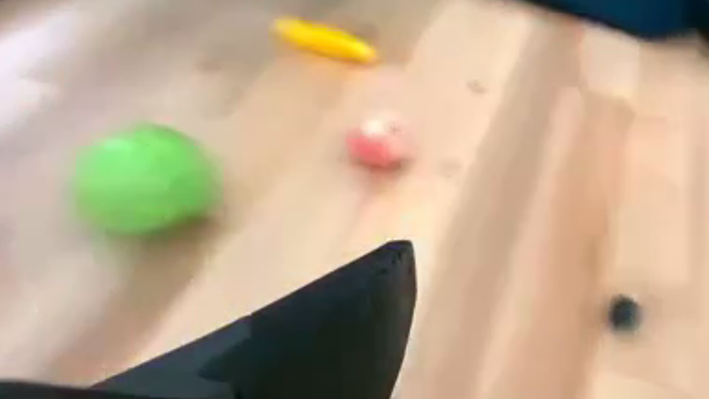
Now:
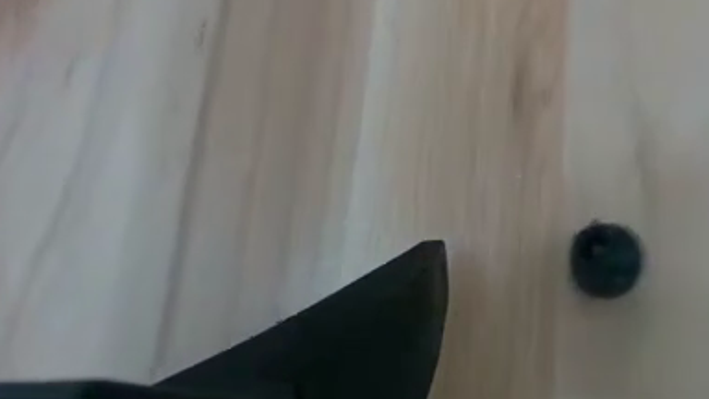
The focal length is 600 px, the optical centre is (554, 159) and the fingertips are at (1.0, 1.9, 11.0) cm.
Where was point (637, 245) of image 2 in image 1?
[640, 311]
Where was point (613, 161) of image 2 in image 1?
[631, 283]
